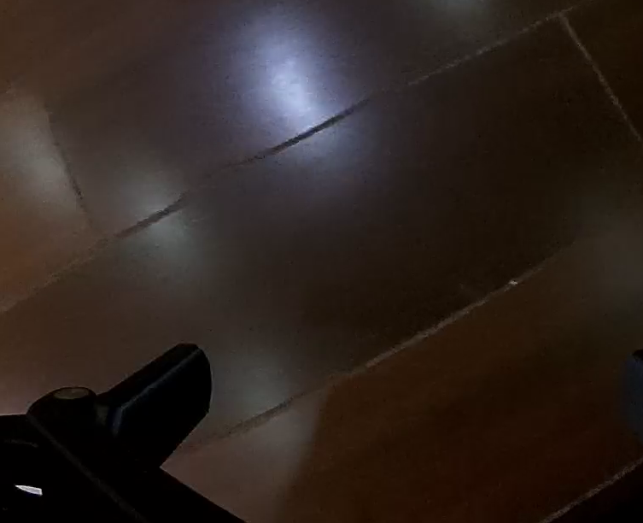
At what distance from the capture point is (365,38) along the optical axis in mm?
306

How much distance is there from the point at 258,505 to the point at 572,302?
0.175 m

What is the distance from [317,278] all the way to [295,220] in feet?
0.095

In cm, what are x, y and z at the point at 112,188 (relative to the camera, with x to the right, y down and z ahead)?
(-10.7, -3.5, 31.1)

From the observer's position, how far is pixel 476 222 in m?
0.288

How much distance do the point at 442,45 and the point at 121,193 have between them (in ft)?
0.579

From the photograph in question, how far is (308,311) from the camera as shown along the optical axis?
0.959ft

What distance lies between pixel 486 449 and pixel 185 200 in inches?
7.21

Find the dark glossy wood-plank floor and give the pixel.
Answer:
(252, 79)

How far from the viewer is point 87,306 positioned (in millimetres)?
306

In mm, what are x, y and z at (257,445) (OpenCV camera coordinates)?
(-31, 85, 289)

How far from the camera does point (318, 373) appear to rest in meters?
0.289

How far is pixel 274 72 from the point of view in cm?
30.9

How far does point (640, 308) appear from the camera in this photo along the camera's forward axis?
0.276 metres

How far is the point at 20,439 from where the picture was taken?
0.303 feet
